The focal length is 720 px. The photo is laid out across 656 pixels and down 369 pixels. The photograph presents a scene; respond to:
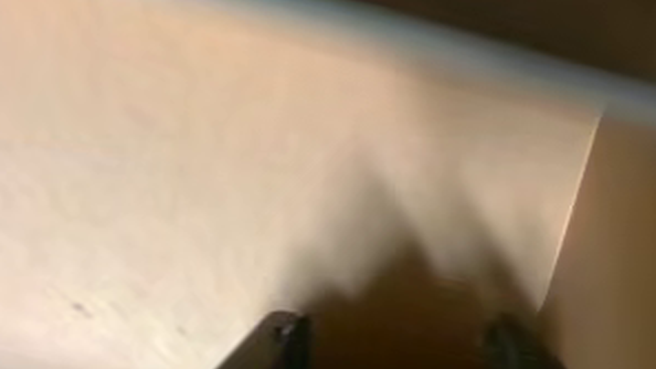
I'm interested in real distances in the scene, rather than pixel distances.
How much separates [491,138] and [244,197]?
62 millimetres

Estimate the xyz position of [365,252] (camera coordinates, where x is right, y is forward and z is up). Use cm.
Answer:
(1.0, 18.0, -1.7)

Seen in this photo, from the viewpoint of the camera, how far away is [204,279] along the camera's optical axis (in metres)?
0.183

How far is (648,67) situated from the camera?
0.168m

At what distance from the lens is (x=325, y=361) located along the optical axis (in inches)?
7.38

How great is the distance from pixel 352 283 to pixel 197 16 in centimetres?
7.5

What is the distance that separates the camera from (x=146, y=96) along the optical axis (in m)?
0.172

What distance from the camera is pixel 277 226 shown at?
17.9 centimetres

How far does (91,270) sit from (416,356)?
0.273 ft

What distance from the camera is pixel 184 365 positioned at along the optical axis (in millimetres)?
189

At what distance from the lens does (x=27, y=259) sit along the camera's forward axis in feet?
0.601

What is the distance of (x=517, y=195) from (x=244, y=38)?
3.01 inches

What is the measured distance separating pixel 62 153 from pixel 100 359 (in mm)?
53

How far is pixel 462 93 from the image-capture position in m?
0.169

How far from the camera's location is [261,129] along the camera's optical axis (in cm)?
17.3

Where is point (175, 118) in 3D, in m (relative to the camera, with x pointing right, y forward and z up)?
(-0.036, 0.173, 0.016)

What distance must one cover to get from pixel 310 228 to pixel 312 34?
0.047m

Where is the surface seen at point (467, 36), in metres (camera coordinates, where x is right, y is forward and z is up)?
(0.033, 0.167, 0.035)
